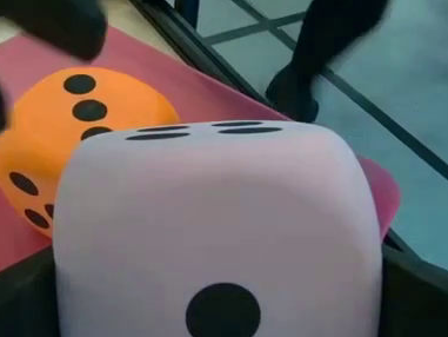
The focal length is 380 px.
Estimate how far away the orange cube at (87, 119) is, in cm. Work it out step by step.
True size ≈ 9.3 cm
Opposite edges: (4, 193), (133, 79)
Size in the image = √((133 - 4)² + (193 - 79)²) = 172 px
Distance from the camera = focal length · true size / size in the image = 380 · 9.3 / 172 = 20.5 cm
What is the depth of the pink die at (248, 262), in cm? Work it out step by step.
True size ≈ 7.2 cm
Opposite edges: (57, 262), (380, 262)
Size in the image = 380 - 57 = 323 px
Distance from the camera = focal length · true size / size in the image = 380 · 7.2 / 323 = 8.5 cm
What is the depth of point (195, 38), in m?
0.358
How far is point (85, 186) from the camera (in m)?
0.085
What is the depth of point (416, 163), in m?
1.442
